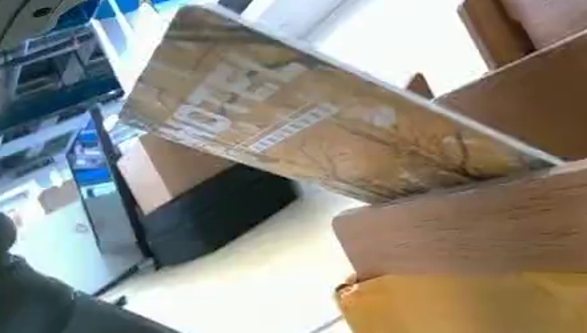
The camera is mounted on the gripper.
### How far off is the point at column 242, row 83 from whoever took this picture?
7.6 centimeters

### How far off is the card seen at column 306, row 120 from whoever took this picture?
8.3 centimeters

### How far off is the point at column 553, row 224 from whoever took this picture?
7.4 centimeters

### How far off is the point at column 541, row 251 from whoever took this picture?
7.9 centimeters

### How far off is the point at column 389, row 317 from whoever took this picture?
12.6 centimeters

